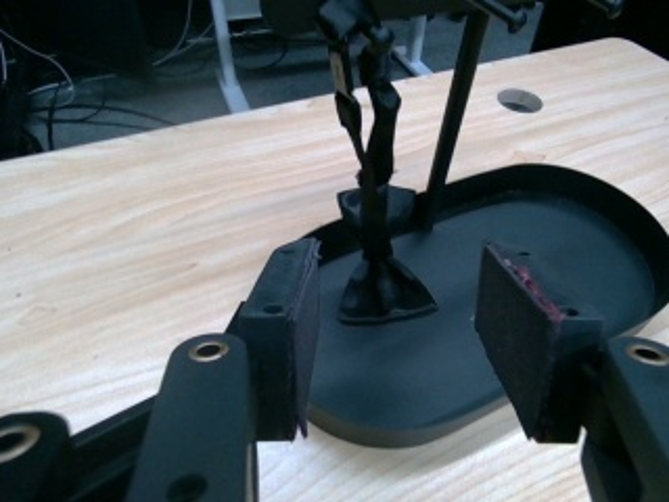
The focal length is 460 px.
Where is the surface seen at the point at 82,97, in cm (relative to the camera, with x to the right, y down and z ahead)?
(-86.2, -52.7, 158.9)

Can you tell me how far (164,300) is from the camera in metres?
0.308

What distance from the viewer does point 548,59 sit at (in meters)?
0.551

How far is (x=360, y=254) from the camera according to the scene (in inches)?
13.15

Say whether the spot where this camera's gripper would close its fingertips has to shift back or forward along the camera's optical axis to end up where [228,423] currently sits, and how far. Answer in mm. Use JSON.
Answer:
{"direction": "back", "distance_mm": 58}

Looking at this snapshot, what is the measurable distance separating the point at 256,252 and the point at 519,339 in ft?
0.891

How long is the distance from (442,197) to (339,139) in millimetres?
129

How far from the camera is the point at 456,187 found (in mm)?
348

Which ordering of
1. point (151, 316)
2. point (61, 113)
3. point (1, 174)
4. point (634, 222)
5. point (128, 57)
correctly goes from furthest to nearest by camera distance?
point (61, 113) → point (128, 57) → point (1, 174) → point (634, 222) → point (151, 316)

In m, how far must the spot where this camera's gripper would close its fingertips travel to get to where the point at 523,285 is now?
0.038

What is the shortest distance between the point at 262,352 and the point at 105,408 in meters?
0.232

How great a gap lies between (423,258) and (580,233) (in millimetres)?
134

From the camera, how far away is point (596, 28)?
4.108ft

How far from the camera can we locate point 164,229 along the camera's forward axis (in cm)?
35.0

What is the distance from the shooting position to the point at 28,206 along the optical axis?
1.189 ft

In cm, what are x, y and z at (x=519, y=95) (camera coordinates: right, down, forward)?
(20.5, -17.3, 49.2)

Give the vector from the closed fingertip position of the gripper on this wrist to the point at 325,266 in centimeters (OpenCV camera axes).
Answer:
(-2.1, 0.4, 21.3)

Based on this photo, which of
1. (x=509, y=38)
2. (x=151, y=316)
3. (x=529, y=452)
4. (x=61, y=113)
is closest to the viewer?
(x=529, y=452)

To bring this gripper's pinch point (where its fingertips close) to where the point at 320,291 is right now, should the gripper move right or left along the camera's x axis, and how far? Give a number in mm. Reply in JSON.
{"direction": "left", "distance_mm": 24}

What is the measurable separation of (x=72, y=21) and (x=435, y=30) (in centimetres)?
144.2

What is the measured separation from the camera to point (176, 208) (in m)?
0.365

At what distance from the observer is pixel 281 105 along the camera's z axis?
1.523 ft

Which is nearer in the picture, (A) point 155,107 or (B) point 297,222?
(B) point 297,222

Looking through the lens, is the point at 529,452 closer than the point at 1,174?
Yes

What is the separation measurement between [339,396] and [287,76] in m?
1.651

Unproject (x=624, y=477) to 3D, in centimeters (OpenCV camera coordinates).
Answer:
(4.0, 3.1, 6.0)

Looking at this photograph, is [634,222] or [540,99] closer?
[634,222]
